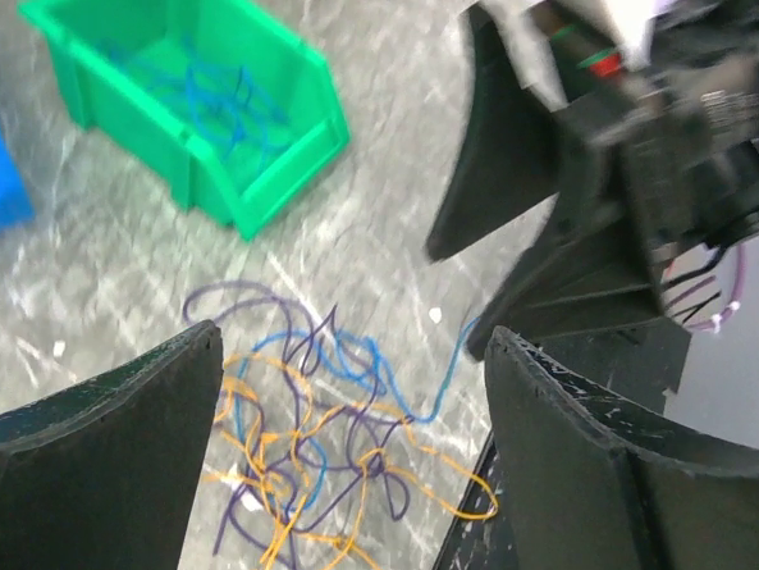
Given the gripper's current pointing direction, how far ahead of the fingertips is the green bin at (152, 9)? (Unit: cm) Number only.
31.4

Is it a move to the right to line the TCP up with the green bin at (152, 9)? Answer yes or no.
No.

